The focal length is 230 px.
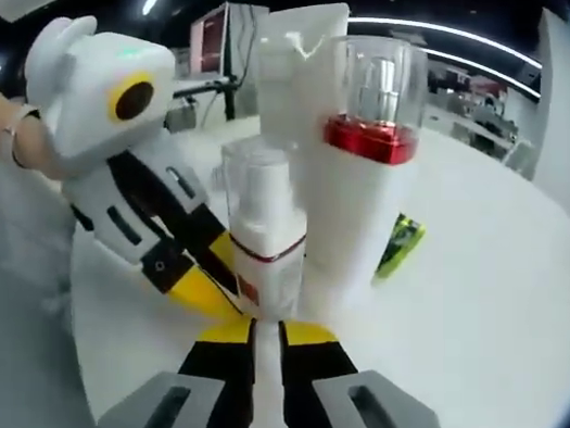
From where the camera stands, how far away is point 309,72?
0.320 feet

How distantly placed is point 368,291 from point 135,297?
19.3cm

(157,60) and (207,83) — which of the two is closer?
(157,60)

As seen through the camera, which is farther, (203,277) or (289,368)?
(203,277)

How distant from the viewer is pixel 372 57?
0.073 m

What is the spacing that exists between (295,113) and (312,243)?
0.072m

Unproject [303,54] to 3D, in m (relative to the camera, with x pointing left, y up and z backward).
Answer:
(-0.011, 0.079, -0.095)

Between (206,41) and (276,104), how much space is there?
0.711 m

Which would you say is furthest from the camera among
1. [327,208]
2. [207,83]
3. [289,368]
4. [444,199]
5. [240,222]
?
[207,83]

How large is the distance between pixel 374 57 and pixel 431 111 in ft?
8.139

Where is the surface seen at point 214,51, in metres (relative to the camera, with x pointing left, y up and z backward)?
(0.200, 0.488, -0.540)

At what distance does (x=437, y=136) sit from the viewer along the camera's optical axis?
2.357 feet

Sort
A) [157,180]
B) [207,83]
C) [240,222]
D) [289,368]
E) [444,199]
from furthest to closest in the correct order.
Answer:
[207,83] > [444,199] > [157,180] > [240,222] > [289,368]

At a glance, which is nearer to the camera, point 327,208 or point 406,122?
point 406,122

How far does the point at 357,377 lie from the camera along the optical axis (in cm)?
5.6

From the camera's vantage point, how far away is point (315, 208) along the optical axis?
0.383 feet

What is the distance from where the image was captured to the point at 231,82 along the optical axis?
600 millimetres

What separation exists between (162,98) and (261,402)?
181 mm

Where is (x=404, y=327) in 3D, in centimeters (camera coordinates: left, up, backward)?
(-9.2, -8.5, -14.3)

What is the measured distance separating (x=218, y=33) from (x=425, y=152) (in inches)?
25.86

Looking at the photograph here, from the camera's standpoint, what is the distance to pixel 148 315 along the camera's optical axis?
140 millimetres

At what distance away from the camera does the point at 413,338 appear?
0.134m

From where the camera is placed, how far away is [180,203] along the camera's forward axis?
0.133 meters
